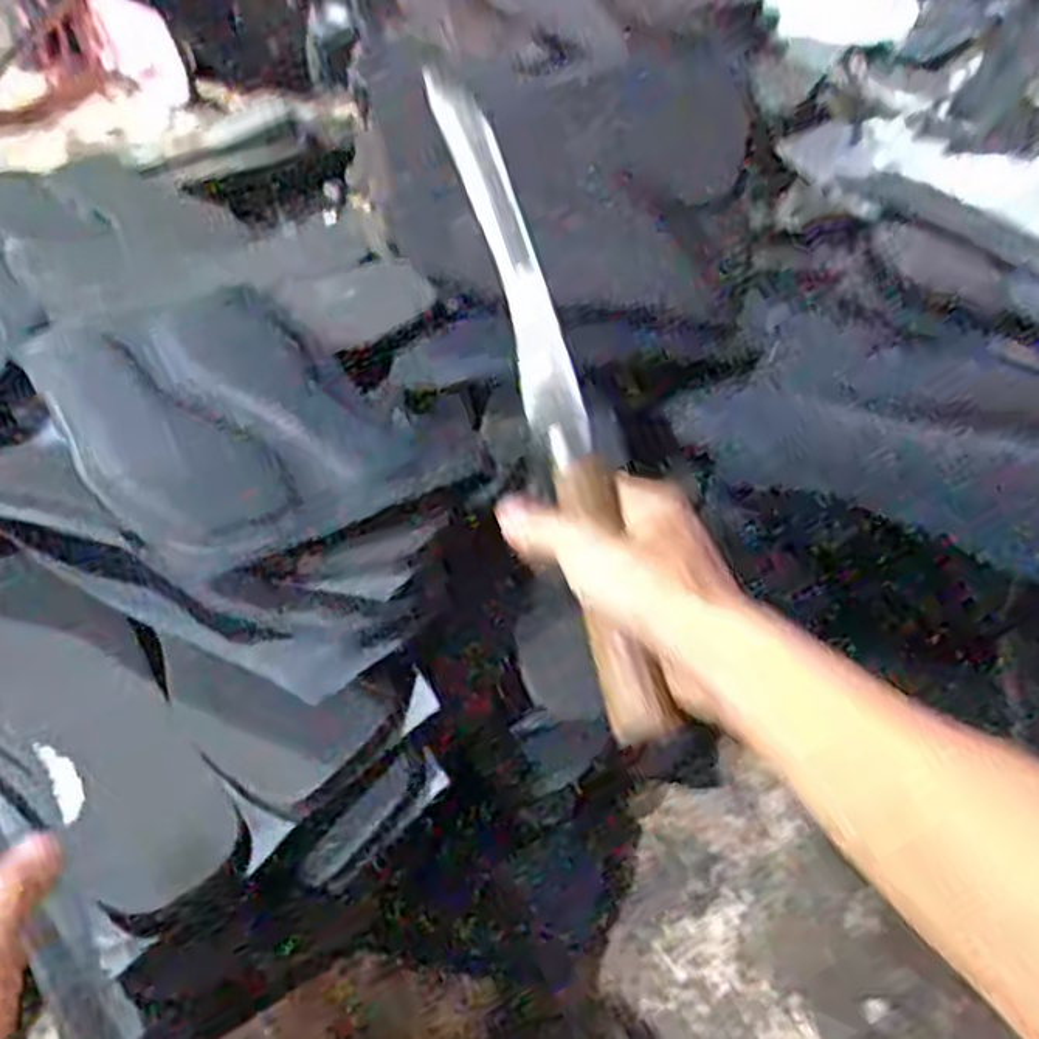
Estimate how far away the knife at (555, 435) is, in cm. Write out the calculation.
Edge pixels: (461, 84), (652, 740)
True span across the line of sight ≈ 32.7 cm
Apparent span = √((652 − 461)² + (740 − 84)²) = 683 px
Focal length ≈ 1100 px
Depth = focal length × true span / apparent span = 1100 × 32.7 / 683 = 52.7 cm
